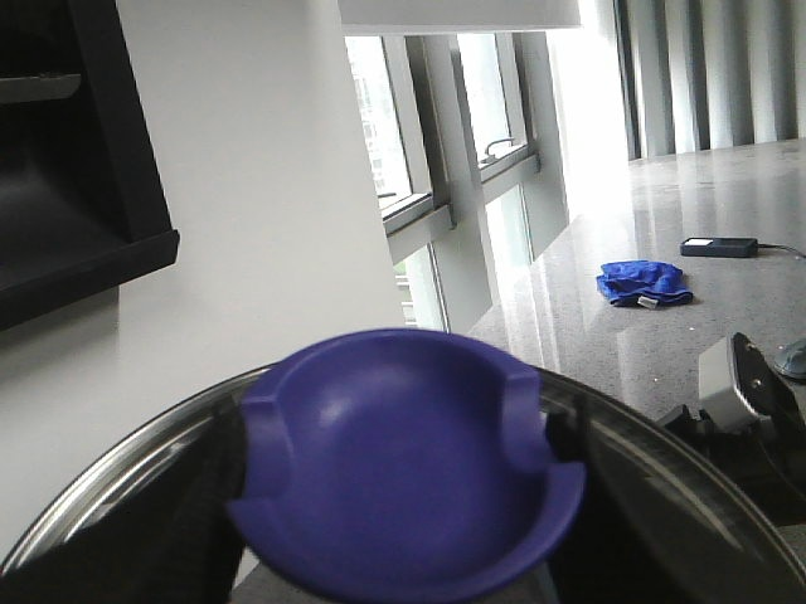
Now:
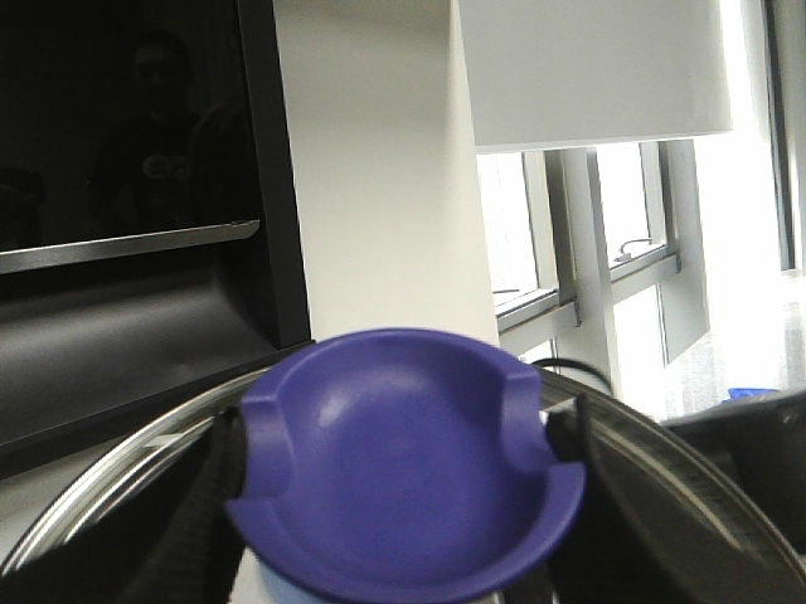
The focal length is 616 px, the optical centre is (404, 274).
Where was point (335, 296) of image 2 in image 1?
[196, 186]
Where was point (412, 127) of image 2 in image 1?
out of view
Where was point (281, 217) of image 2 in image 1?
[109, 70]
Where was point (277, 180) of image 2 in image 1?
[97, 20]
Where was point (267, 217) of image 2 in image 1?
[89, 68]
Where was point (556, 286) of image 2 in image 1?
[429, 189]
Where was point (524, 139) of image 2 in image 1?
[382, 19]
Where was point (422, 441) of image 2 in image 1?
moved
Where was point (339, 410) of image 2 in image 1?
moved
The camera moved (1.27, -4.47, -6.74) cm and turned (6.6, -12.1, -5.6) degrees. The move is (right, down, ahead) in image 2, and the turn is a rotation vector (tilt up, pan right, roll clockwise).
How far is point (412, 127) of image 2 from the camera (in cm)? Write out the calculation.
Match in image 1: out of view, so can't triangulate
Depth by eye ~ 69.9 cm
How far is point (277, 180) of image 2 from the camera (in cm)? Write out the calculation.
Match in image 1: (97, 20)
Lens distortion: small
With the camera's turn undone = (97, 20) rotated by (-6.6, 12.1, 5.6) degrees = (274, 95)
Parallax in y = 95 - 180 = -85 px
Pixels from centre = 95 - 274 = -179 px
Depth = (focal length * move down - pixels from centre * move ahead) / parallax = (616 * (-4.47) - (-179) * (-6.74)) / (-85) = (-2753.52 - 1206.46) / (-85) = -3959.98 / (-85) = 46.6 cm
